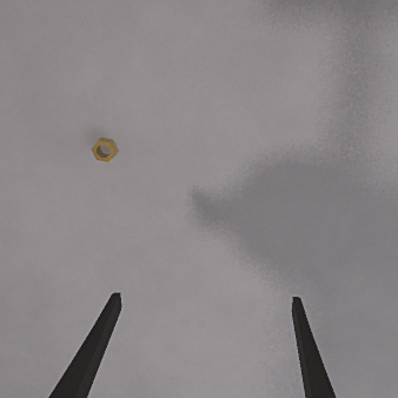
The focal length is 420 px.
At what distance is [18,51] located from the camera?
0.830ft

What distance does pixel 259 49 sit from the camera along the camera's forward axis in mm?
236

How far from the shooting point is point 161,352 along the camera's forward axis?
1.121 ft

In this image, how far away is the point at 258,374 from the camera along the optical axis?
342mm

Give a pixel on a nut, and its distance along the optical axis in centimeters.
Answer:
[100, 153], 27.1 centimeters

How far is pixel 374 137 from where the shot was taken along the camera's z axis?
9.79 inches

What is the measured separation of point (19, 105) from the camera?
0.877 feet

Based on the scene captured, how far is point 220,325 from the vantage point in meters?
0.324

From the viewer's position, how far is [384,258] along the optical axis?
28.4cm
